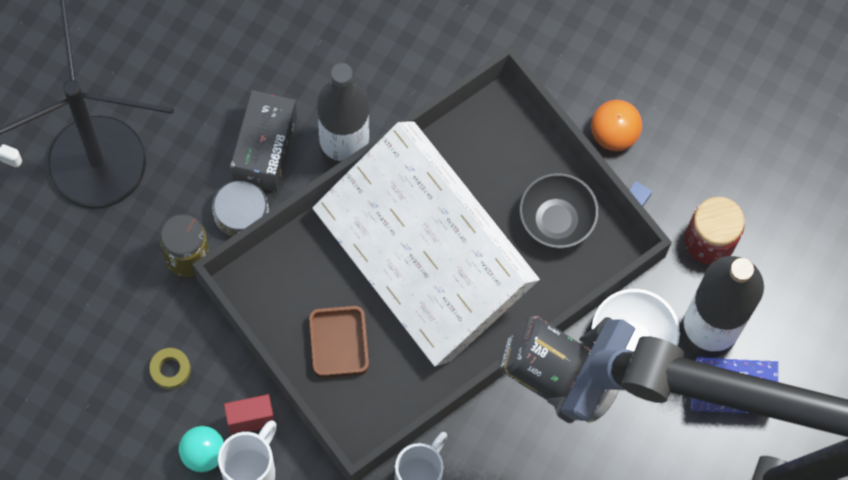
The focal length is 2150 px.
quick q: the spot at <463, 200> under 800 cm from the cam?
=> Yes.
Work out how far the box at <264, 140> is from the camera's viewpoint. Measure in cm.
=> 328 cm or so.
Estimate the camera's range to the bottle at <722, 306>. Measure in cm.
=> About 304 cm.
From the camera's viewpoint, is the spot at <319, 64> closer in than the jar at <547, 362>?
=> No.
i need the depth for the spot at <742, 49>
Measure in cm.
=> It's roughly 342 cm from the lens.
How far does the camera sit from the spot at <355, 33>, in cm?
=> Roughly 342 cm from the viewpoint.
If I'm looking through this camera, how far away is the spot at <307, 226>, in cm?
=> I'd say 331 cm.
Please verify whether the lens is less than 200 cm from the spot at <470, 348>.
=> No.
